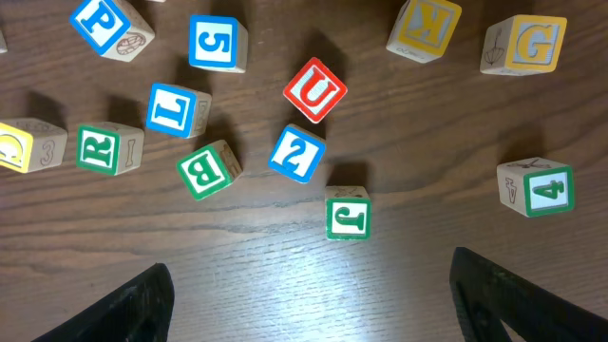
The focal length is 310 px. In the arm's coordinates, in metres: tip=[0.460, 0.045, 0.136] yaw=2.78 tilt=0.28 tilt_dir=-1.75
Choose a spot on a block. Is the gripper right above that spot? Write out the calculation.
Block: pixel (535, 179)
Where the gripper would land: (311, 186)
Offset right in the image: about 0.144 m
Offset up in the image: about 0.014 m
Image right, in the arm's axes = (cos(yaw), sin(yaw)) = (cos(2.78), sin(2.78)) = (-0.935, 0.354)
Image up, in the arm's axes = (-sin(yaw), cos(yaw)) = (-0.354, -0.935)
Move = offset right * image right + offset up * image up = 0.144 * (-0.935, 0.354) + 0.014 * (-0.354, -0.935) = (-0.140, 0.038) m
Goal = tip + move = (0.460, 0.045) + (-0.140, 0.038) = (0.320, 0.083) m
Length of the move = sqrt((-0.140)^2 + 0.038^2) = 0.145 m
Lined up (within 0.02 m)? 0.145 >= 0.02, so no
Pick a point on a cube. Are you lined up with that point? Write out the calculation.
Cube: pixel (427, 18)
Where the gripper would land: (311, 186)
Offset right in the image: about 0.067 m
Offset up in the image: about 0.110 m
Image right, in the arm's axes = (cos(yaw), sin(yaw)) = (cos(2.78), sin(2.78)) = (-0.935, 0.354)
Image up, in the arm's axes = (-sin(yaw), cos(yaw)) = (-0.354, -0.935)
Move = offset right * image right + offset up * image up = 0.067 * (-0.935, 0.354) + 0.110 * (-0.354, -0.935) = (-0.102, -0.079) m
Goal = tip + move = (0.460, 0.045) + (-0.102, -0.079) = (0.358, -0.034) m
Length of the move = sqrt((-0.102)^2 + (-0.079)^2) = 0.129 m
Lined up (within 0.02 m)? 0.129 >= 0.02, so no
